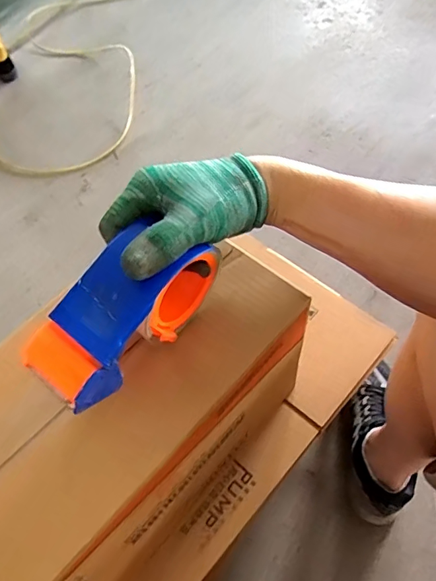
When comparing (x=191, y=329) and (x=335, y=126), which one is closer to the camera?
(x=191, y=329)

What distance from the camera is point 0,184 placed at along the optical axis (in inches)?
47.84

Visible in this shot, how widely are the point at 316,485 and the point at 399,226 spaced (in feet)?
1.984

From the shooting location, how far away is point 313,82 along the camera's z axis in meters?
1.359

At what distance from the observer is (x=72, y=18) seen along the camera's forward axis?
65.44 inches

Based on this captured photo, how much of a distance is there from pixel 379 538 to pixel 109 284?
674 millimetres

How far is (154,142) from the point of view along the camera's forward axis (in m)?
1.228

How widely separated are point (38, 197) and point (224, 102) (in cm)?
56.9

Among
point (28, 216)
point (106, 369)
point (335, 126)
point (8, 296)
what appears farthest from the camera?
point (335, 126)

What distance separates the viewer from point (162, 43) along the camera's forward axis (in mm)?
1328

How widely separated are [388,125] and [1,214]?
43.66 inches

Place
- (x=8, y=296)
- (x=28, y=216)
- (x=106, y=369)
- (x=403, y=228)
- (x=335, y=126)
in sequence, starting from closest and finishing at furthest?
(x=106, y=369), (x=403, y=228), (x=8, y=296), (x=28, y=216), (x=335, y=126)

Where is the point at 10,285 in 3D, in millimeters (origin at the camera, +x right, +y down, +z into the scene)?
(-479, -11, 1047)

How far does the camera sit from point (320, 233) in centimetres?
35.3

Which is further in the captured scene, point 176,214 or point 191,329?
point 191,329

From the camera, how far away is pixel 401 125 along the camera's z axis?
52.19 inches

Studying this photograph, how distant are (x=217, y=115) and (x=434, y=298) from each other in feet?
3.542

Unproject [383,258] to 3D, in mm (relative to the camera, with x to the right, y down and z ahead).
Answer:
(125, -24, 342)

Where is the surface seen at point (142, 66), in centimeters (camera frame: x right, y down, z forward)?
(-22.3, -66.3, 133.8)

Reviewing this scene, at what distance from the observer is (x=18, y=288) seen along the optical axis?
1044mm

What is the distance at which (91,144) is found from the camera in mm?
1305

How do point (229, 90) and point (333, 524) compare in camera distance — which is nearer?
point (333, 524)

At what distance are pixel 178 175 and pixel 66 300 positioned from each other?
12.0 centimetres
